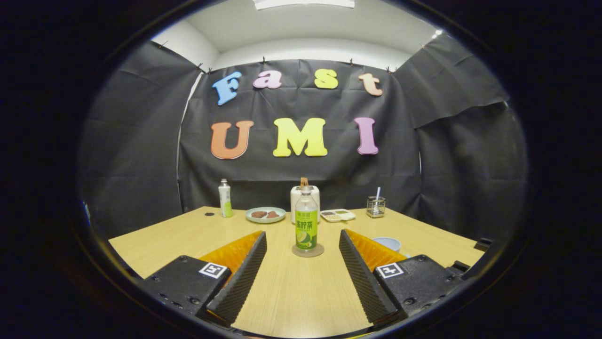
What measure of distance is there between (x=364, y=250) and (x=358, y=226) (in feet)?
1.643

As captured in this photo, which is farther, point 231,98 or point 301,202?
point 231,98

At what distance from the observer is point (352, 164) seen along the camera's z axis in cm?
92.0

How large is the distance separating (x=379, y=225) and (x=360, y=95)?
40.17 inches

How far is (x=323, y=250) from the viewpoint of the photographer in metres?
0.361

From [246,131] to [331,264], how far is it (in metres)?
0.942

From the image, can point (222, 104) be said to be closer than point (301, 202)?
No

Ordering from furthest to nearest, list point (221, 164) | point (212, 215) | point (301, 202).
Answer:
point (221, 164) → point (212, 215) → point (301, 202)

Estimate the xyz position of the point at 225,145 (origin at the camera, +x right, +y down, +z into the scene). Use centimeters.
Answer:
(-52.4, -20.5, 87.7)

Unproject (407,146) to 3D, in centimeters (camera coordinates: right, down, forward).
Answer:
(77.0, -22.3, 93.0)

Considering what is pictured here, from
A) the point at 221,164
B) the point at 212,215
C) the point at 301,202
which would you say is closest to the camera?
the point at 301,202

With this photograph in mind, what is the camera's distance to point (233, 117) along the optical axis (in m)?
0.902

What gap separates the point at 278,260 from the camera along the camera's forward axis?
0.309 m

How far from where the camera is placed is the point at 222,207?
2.063 feet

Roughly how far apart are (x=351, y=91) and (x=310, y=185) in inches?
33.96

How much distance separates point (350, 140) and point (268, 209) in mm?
694

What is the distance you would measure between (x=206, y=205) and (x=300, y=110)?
97.1cm

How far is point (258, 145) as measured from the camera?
90.2 centimetres

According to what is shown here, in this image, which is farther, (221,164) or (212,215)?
(221,164)

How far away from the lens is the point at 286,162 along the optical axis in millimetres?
903

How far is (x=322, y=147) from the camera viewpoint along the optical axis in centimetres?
92.6

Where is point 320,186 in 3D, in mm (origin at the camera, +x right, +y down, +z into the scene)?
(93, 93, 902)

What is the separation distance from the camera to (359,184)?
92.4cm
